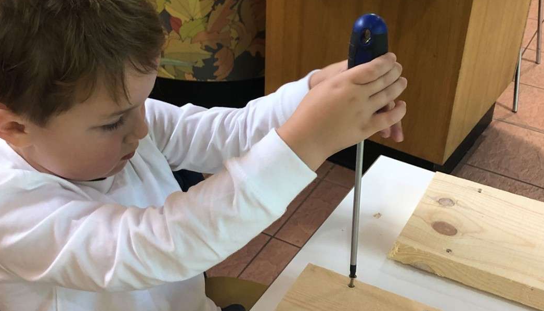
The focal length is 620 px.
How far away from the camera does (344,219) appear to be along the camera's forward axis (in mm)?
855

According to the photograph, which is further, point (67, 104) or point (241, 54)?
point (241, 54)

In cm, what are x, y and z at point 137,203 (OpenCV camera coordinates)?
(-18, 7, 84)

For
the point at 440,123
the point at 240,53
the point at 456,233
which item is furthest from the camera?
the point at 240,53

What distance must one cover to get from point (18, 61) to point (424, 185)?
0.58 m

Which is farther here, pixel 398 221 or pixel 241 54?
pixel 241 54

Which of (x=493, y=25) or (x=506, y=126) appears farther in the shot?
(x=506, y=126)

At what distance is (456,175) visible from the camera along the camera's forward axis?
2045 mm

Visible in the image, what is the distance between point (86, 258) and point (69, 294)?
0.14m

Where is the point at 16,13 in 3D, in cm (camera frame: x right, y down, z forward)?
(-25, -14, 61)

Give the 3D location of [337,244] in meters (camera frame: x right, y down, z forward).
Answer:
(0.09, 0.12, 0.81)

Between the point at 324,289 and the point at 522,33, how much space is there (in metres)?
1.83

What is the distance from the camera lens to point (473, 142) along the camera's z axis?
2.22 metres

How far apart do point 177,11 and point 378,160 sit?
4.29 feet

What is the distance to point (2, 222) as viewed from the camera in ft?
2.16

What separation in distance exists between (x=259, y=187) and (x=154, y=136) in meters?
0.36

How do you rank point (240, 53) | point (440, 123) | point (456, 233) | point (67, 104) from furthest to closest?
point (240, 53)
point (440, 123)
point (456, 233)
point (67, 104)

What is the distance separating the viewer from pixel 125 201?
822 mm

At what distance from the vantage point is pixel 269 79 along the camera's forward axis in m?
2.10

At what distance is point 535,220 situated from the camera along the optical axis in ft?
2.63

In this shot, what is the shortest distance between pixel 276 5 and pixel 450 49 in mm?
556

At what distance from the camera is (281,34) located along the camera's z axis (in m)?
1.98

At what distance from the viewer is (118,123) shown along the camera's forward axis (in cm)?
70
